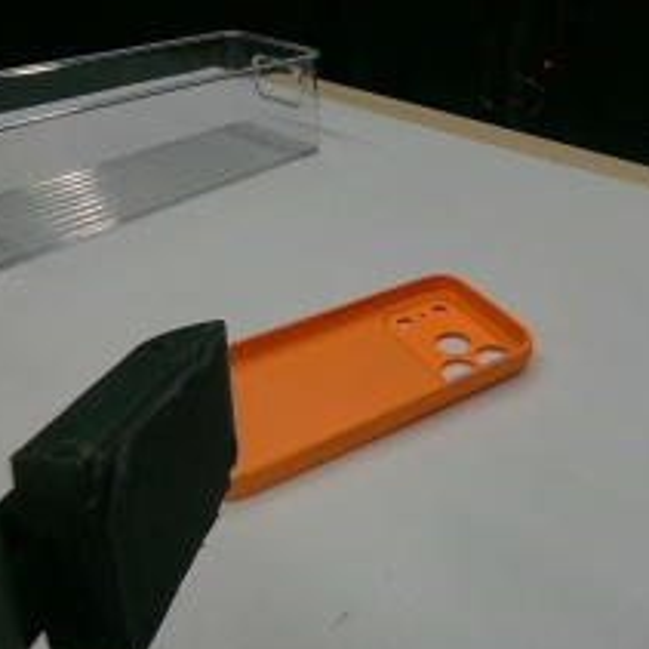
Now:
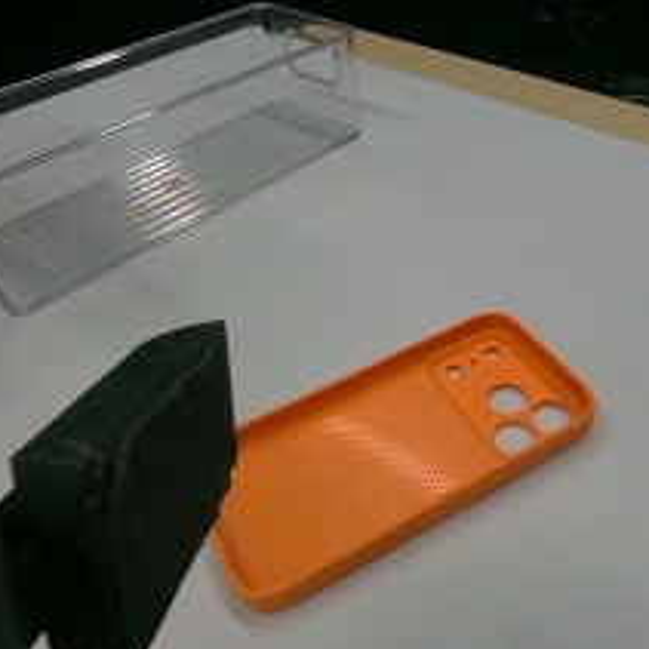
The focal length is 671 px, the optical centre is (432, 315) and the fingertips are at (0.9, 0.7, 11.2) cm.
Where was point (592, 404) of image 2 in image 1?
[528, 342]
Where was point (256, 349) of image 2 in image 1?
[219, 304]
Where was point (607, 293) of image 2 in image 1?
[544, 270]
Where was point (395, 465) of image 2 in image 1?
[347, 388]
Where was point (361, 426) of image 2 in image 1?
[318, 360]
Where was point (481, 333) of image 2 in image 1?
[430, 293]
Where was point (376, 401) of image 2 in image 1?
[333, 342]
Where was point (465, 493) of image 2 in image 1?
[410, 407]
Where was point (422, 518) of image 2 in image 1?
[370, 426]
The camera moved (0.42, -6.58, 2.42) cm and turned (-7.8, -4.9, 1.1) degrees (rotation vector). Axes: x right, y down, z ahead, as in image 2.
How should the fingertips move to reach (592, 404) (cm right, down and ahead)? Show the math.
In image 1: (528, 342)
Lens distortion: small
Corrected for the turn = (528, 342) rotated by (7.8, 4.9, -1.1) degrees = (588, 248)
Disparity in y = 248 - 404 = -156 px
Pixels from centre = 248 - 315 = -67 px
Depth = (focal length * move down - pixels from centre * move ahead) / disparity = (671 * (-6.58) - (-67) * 2.42) / (-156) = (-4415.18 - (-162.14)) / (-156) = -4253.04 / (-156) = 27.3 cm
Right of the camera = (x - centre x) * depth / focal length = (592 - 432) * 27.3 / 671 = 6.5 cm
Down from the camera = (y - centre y) * depth / focal length = (404 - 315) * 27.3 / 671 = 3.6 cm
Offset = (right, down, depth) - fingertips = (6.5, 3.6, 27.3) - (0.9, 0.7, 11.2) = (5.6, 2.9, 16.1) cm
Between the fingers? no
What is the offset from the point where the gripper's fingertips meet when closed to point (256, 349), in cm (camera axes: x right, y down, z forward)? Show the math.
In image 1: (219, 304)
Lens distortion: small
Corrected for the turn = (219, 304) rotated by (7.8, 4.9, -1.1) degrees = (278, 217)
Disparity in y = 217 - 349 = -132 px
Pixels from centre = 217 - 315 = -98 px
Depth = (focal length * move down - pixels from centre * move ahead) / disparity = (671 * (-6.58) - (-98) * 2.42) / (-132) = (-4415.18 - (-237.16)) / (-132) = -4178.02 / (-132) = 31.7 cm
Right of the camera = (x - centre x) * depth / focal length = (256 - 432) * 31.7 / 671 = -8.3 cm
Down from the camera = (y - centre y) * depth / focal length = (349 - 315) * 31.7 / 671 = 1.6 cm
Offset = (right, down, depth) - fingertips = (-8.3, 1.6, 31.7) - (0.9, 0.7, 11.2) = (-9.2, 0.9, 20.5) cm
Between the fingers? no
